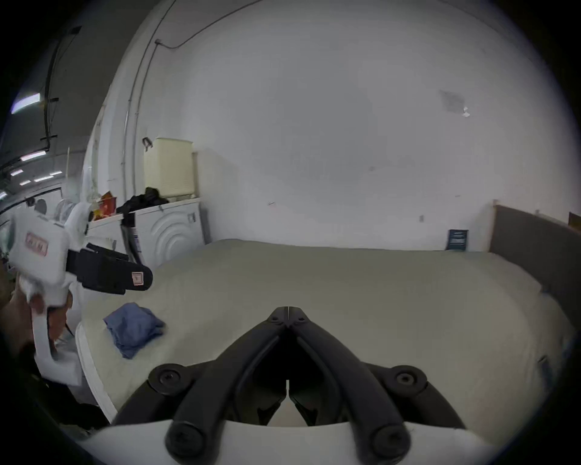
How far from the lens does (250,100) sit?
1.026 metres

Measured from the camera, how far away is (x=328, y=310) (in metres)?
0.486

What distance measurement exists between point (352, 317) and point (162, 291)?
2.376ft

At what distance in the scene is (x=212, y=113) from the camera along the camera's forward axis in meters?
1.152

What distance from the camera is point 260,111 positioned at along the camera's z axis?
1027 mm

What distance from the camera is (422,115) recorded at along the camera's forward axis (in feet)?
2.235

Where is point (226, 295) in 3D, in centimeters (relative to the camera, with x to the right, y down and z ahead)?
(-23.5, 23.0, 57.8)

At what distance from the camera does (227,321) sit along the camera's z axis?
44.4 cm

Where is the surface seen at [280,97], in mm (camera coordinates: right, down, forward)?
(-71, -938, 955)

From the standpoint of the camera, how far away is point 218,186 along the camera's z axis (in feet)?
4.251

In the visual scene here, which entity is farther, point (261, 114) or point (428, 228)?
point (261, 114)

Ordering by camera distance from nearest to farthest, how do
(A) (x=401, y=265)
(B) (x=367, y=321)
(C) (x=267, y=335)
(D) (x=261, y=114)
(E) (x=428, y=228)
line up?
(C) (x=267, y=335)
(B) (x=367, y=321)
(A) (x=401, y=265)
(E) (x=428, y=228)
(D) (x=261, y=114)

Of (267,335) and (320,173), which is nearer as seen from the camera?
(267,335)

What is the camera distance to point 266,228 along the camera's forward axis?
48.34 inches

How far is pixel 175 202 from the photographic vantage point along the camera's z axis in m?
1.028

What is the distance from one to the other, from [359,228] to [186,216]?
1.220 meters

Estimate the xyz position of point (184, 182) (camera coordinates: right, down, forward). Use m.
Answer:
(-0.863, -0.412, 1.186)

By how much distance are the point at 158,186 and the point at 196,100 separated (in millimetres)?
960

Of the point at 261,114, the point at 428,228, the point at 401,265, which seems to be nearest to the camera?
the point at 401,265

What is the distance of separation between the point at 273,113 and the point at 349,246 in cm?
103.3

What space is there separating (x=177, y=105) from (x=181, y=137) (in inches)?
17.67

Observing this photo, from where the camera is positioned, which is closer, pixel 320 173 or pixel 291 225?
pixel 320 173

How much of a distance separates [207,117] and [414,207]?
1.736 meters
